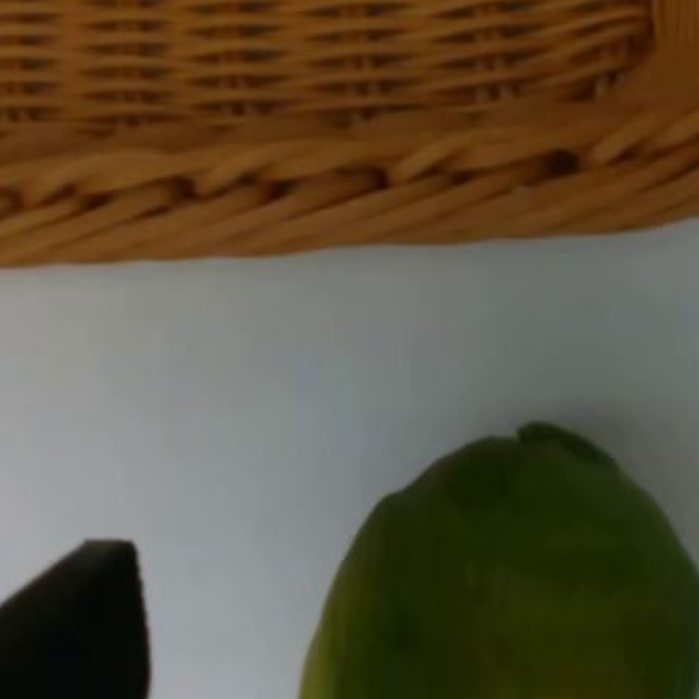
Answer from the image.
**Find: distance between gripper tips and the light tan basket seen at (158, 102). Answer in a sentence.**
Measured at the fingertips, my distance to the light tan basket seen at (158, 102) is 13.3 centimetres.

